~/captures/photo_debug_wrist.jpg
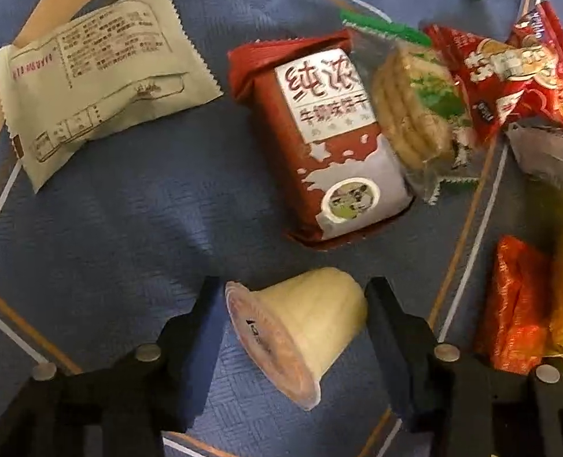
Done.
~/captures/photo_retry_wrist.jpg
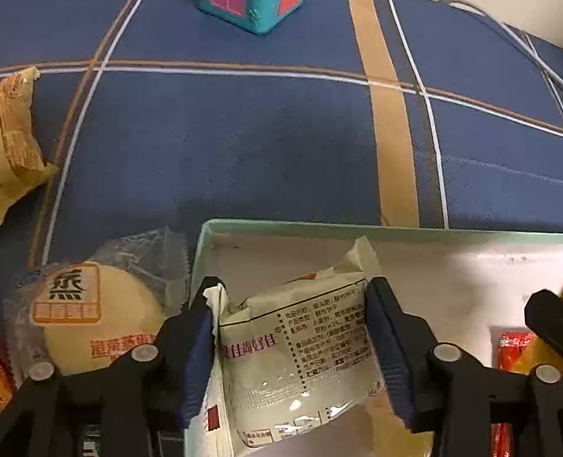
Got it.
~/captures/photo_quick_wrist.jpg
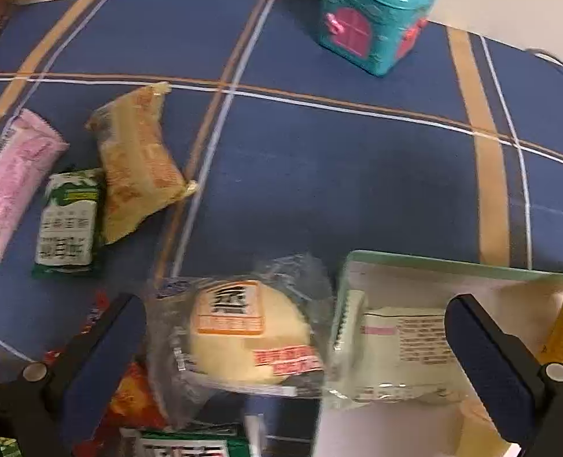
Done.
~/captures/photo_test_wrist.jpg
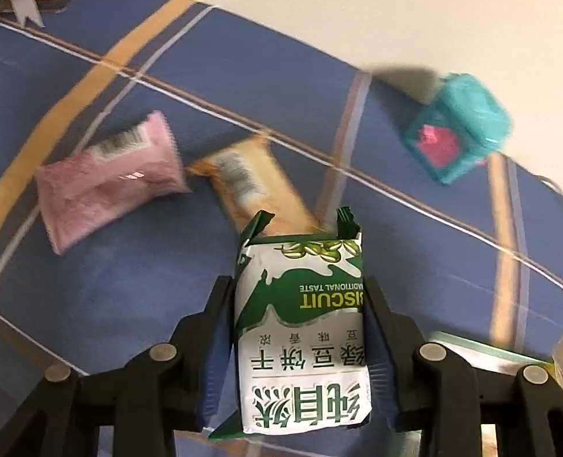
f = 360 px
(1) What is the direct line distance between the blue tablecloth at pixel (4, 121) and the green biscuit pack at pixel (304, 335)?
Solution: 288 millimetres.
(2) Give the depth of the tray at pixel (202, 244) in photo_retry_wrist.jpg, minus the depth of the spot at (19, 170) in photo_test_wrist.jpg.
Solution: -58 millimetres.
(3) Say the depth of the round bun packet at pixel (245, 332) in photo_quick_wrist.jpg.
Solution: 145 millimetres.
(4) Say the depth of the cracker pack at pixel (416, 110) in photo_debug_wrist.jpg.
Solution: 104 millimetres.
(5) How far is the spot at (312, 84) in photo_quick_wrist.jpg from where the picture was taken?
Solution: 260 millimetres.
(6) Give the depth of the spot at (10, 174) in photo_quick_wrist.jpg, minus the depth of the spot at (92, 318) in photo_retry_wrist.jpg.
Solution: 72 millimetres.
